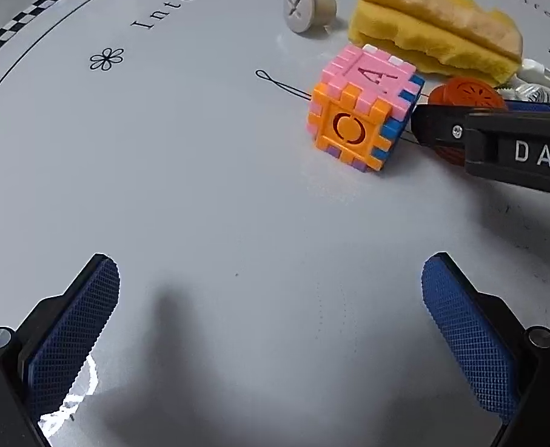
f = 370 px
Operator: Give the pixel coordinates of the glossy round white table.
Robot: <180, 201>
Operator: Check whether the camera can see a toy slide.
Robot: nope
